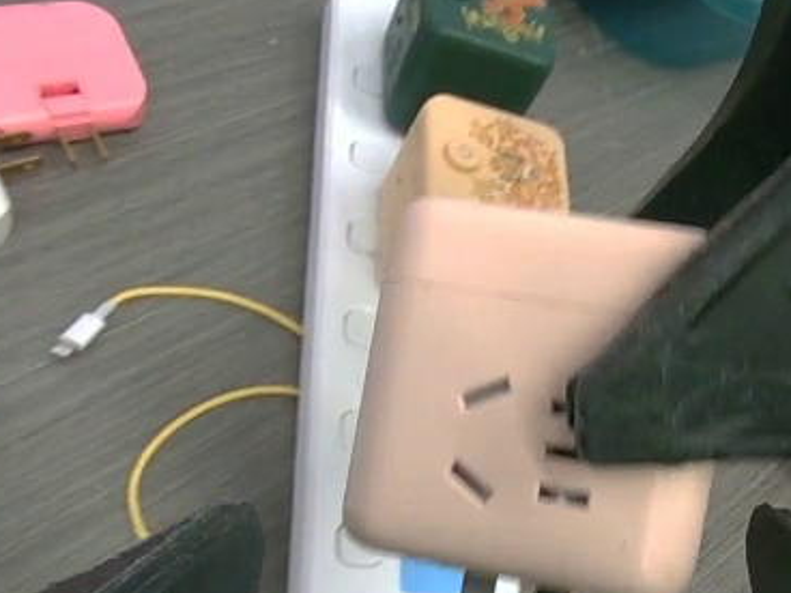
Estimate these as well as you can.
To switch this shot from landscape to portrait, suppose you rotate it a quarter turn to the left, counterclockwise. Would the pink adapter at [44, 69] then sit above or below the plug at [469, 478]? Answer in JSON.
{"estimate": "below"}
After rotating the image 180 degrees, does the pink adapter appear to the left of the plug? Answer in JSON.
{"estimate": "no"}
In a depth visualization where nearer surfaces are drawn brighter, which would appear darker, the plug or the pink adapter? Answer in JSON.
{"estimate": "the pink adapter"}
